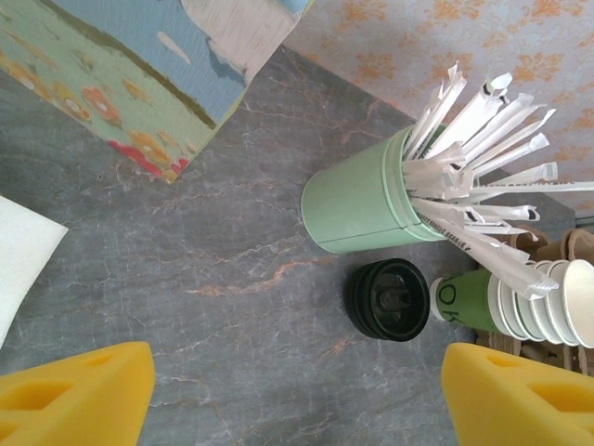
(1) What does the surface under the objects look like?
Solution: Dark grey, marble-like, with pale and brownish veins
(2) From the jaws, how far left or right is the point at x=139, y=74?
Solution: Left 3.9 in
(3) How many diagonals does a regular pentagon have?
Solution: A regular pentagon has five diagonals.
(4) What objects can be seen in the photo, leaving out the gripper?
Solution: Wrapped straws in a green container, stacked paper cups, black lids, a painted item with flowers, and a white sheet
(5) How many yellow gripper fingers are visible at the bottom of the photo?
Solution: Two
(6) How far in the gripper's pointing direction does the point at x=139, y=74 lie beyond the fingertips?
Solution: 6.9 in
